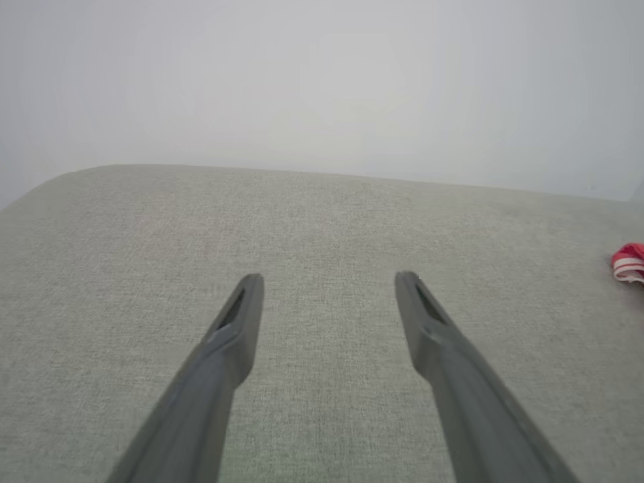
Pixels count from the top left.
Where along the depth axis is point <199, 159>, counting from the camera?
It's 59.2 centimeters away.
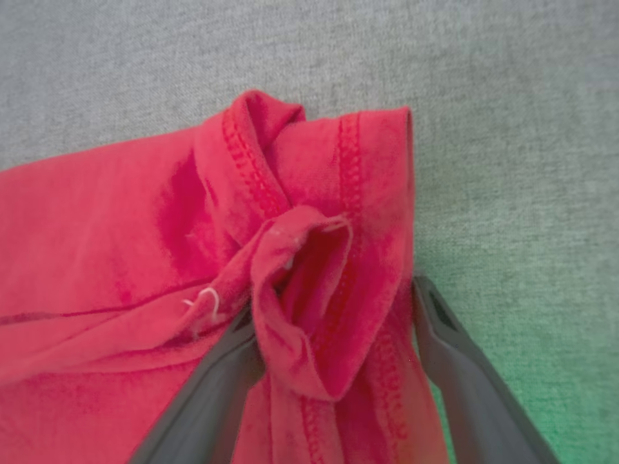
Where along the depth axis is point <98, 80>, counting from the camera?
It's 14.2 centimeters away.
